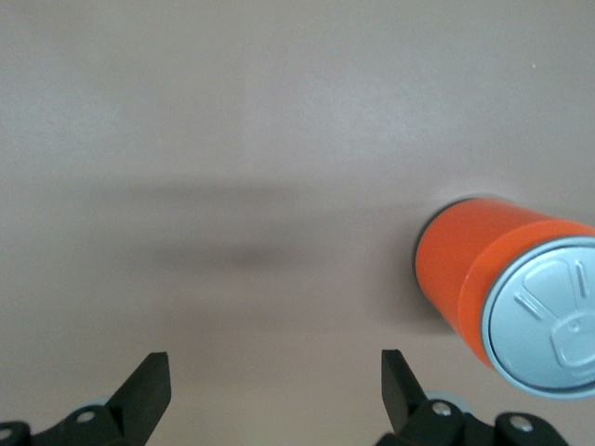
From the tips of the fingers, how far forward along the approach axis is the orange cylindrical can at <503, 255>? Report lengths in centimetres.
about 18.1 cm
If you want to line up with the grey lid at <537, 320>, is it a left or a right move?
right
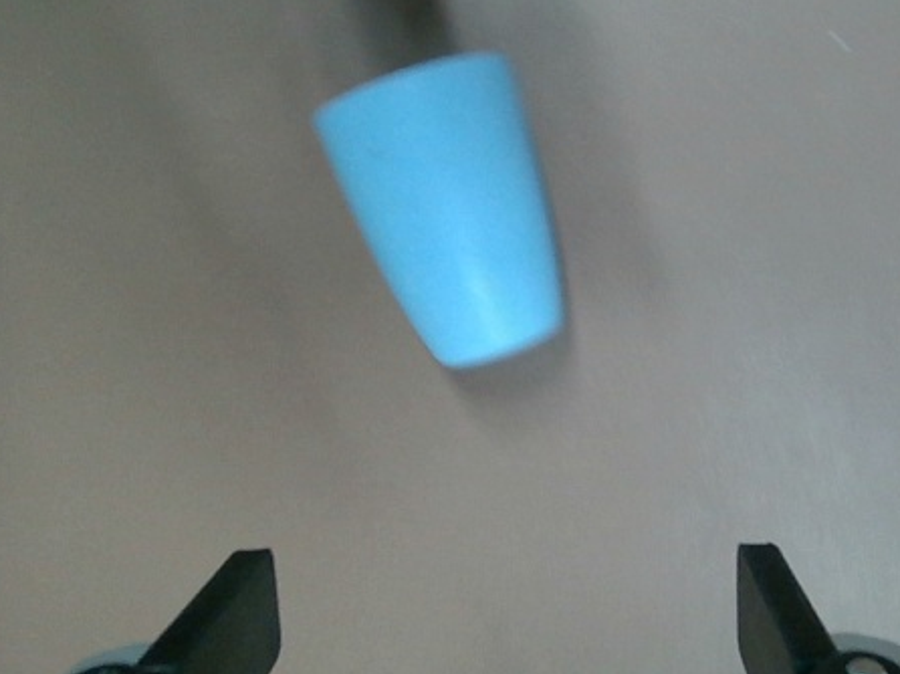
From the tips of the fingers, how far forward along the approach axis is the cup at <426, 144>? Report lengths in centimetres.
about 12.8 cm
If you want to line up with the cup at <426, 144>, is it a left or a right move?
left
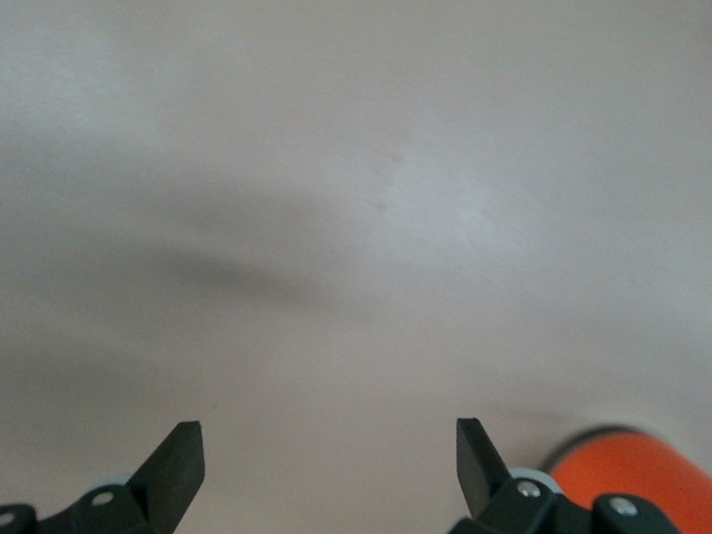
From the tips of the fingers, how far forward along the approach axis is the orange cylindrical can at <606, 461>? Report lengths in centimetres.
about 23.0 cm
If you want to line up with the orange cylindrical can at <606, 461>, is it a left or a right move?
right
